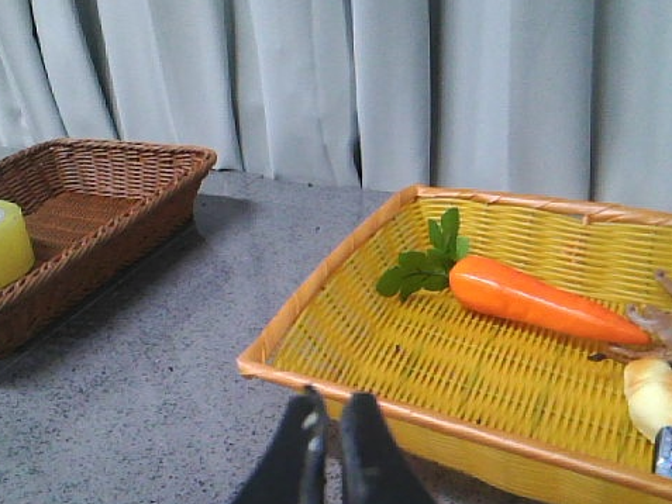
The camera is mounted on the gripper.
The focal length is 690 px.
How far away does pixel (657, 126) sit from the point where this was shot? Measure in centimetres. approx. 63.4 cm
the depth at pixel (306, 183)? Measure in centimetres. approx. 79.9 cm
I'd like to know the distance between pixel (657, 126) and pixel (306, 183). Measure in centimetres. approx. 36.6 cm
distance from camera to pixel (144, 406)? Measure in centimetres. approx. 47.1 cm
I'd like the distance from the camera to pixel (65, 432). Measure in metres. approx. 0.453 m
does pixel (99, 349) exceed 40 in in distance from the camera no
